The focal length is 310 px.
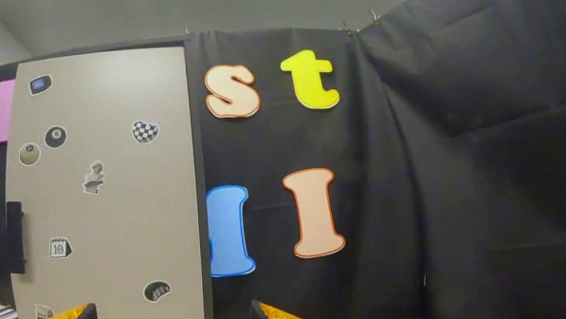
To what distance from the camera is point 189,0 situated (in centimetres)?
196.7

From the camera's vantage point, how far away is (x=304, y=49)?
110.4 cm

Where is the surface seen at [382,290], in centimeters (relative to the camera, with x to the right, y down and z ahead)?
(36.2, 46.6, 91.0)

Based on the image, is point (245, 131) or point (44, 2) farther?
point (44, 2)

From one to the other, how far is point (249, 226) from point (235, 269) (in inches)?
5.98

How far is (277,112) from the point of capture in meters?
1.016

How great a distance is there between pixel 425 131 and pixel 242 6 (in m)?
1.787

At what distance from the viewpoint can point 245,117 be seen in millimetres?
991

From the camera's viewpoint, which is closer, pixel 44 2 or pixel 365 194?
pixel 365 194

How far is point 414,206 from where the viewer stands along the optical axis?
966 mm

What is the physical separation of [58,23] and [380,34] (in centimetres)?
231.9

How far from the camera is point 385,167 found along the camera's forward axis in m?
0.995

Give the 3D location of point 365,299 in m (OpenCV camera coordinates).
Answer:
(0.305, 0.496, 0.902)

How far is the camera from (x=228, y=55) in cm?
103.7

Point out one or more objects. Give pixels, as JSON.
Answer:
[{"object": "tall grey shoe cabinet door", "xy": [114, 220]}, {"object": "black plastic handle", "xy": [15, 236]}]

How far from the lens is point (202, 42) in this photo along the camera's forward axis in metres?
1.030

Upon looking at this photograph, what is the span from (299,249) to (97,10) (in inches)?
91.78
